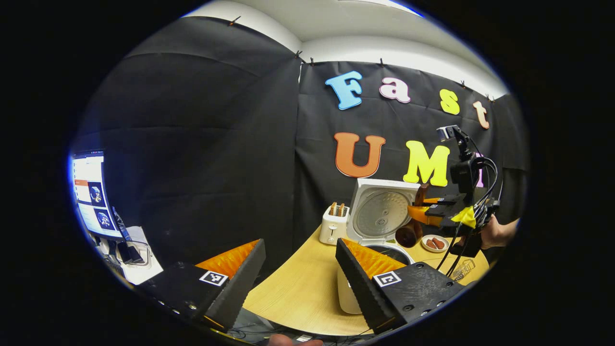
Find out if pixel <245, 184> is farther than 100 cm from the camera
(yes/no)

no

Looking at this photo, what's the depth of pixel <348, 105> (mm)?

about 882 mm

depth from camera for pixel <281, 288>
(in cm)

about 33.3 cm

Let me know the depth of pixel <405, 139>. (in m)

about 0.782 m

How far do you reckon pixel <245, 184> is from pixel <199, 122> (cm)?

about 40.3 cm

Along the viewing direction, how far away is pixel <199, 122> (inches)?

about 18.8 in

